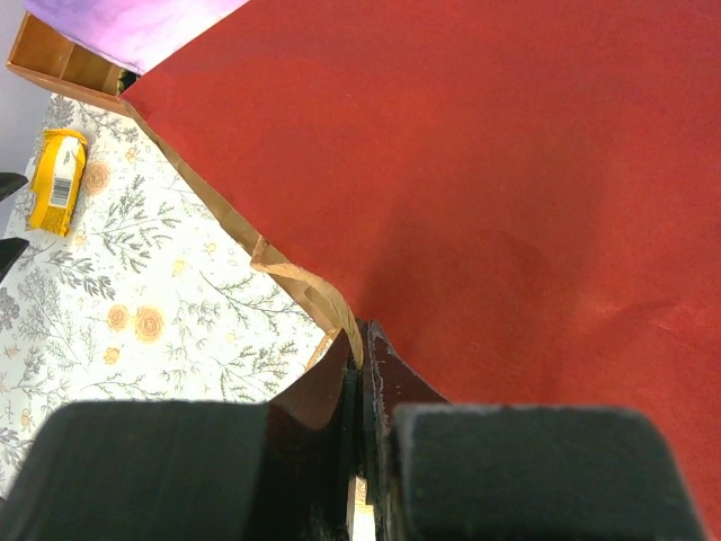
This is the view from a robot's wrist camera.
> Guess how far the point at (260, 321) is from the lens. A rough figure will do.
I'd say 40 centimetres.
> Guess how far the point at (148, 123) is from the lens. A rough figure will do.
I'd say 21 centimetres.
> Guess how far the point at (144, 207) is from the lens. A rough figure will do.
I'd say 46 centimetres.
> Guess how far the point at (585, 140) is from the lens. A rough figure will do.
I'd say 19 centimetres.
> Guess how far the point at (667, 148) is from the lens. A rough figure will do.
I'd say 18 centimetres.
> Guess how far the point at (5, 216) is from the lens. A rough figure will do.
I'd say 52 centimetres.
